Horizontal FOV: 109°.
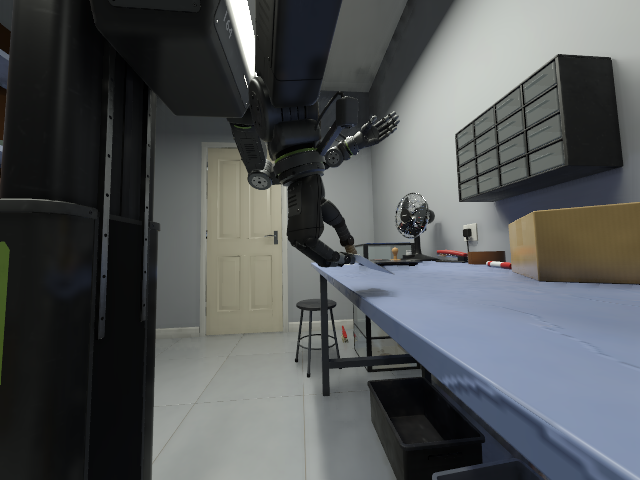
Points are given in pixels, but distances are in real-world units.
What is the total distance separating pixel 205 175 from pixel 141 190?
2289mm

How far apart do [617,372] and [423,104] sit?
1.82 m

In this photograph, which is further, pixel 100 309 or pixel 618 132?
pixel 618 132

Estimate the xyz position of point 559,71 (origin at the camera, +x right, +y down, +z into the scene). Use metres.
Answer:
(0.622, -0.438, 0.595)

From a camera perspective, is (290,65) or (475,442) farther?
(475,442)

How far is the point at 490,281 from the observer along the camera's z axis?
368 millimetres

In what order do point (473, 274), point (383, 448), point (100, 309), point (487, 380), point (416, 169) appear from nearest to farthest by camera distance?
1. point (487, 380)
2. point (100, 309)
3. point (473, 274)
4. point (383, 448)
5. point (416, 169)

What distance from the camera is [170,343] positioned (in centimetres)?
217.4

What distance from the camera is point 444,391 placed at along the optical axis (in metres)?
1.33

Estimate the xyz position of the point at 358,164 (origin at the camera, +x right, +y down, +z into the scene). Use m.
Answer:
(0.441, -0.864, 2.619)

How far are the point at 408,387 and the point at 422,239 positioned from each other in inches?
35.10

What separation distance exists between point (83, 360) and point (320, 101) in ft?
9.60

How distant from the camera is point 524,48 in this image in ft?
2.77

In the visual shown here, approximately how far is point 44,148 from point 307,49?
0.35m

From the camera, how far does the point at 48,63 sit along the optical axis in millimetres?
294

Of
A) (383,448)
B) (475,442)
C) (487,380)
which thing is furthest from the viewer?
(383,448)

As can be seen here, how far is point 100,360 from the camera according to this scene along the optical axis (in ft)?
1.08

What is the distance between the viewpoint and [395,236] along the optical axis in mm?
2005

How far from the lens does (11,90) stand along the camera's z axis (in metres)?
0.29

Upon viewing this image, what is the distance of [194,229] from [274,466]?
2150 millimetres

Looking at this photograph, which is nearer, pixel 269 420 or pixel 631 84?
pixel 631 84

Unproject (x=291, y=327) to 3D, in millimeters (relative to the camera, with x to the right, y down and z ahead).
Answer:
(-301, 925, 2419)

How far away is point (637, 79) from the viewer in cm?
56.6
